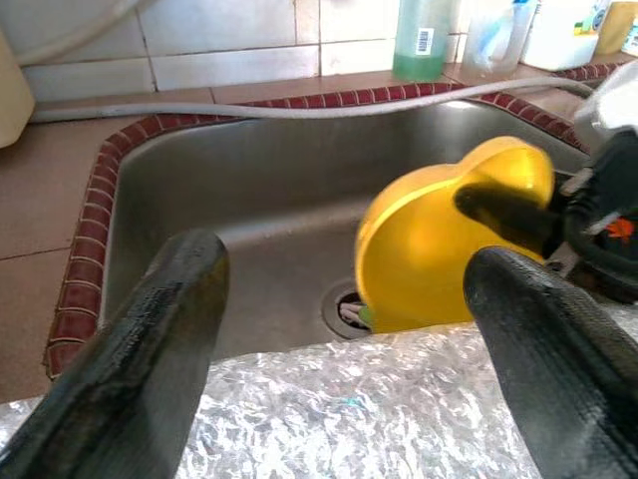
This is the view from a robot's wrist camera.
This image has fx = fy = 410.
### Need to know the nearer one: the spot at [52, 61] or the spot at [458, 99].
The spot at [52, 61]

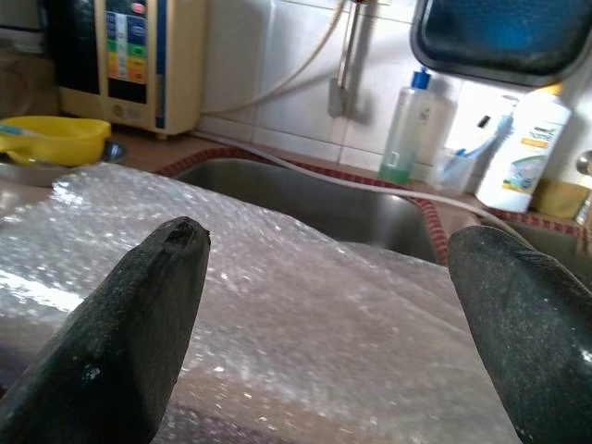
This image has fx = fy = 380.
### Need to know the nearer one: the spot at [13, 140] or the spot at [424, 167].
The spot at [13, 140]

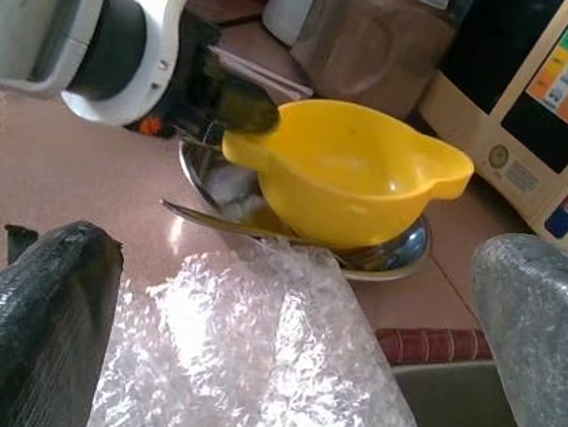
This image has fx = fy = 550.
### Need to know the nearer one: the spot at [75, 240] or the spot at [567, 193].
The spot at [75, 240]

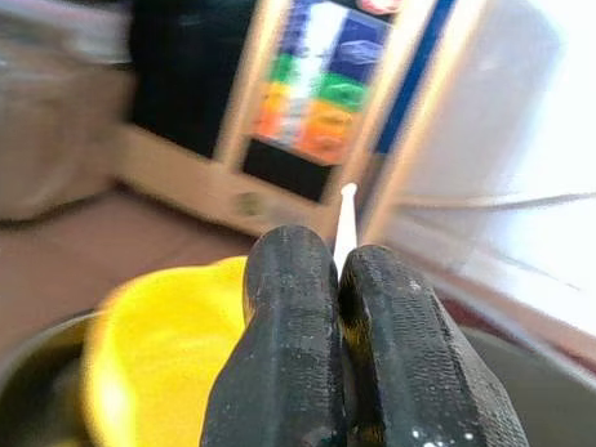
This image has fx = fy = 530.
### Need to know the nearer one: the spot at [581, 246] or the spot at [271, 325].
The spot at [271, 325]

